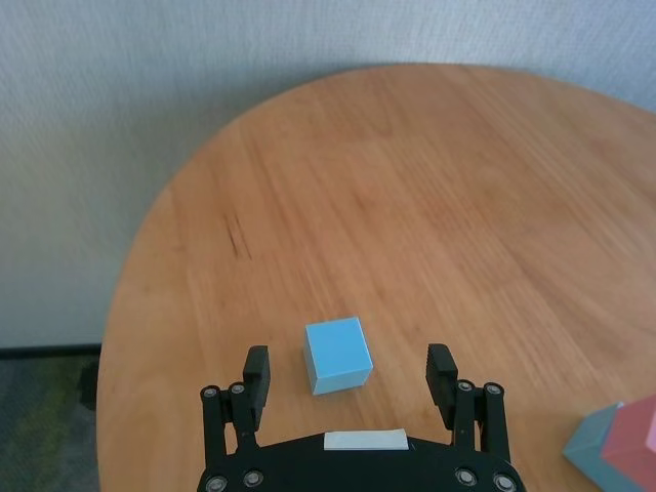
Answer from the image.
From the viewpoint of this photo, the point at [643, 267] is 30.2 cm away.
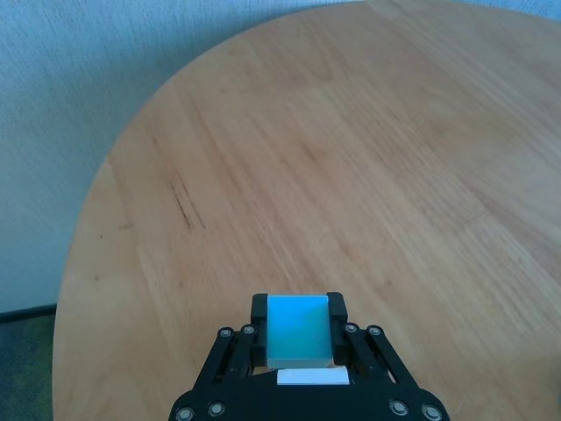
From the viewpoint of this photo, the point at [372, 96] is 29.8 cm away.
